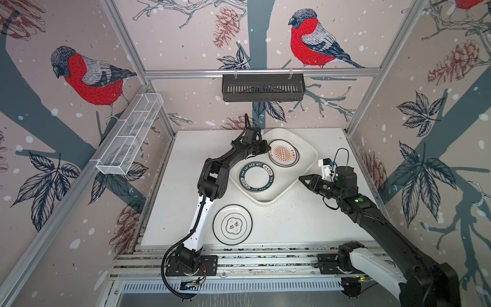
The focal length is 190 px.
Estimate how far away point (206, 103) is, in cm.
111.1
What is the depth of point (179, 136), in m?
1.234
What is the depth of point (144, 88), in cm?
96.1
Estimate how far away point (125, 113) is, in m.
0.817
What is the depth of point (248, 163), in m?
1.042
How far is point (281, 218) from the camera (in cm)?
87.2
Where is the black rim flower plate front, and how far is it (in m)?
(232, 225), 0.849 m
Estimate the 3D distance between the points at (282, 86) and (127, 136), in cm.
75.6
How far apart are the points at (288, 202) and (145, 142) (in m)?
0.820
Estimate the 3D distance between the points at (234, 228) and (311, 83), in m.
0.849
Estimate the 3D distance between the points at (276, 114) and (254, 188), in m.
0.508
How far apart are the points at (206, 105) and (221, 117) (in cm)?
11.7
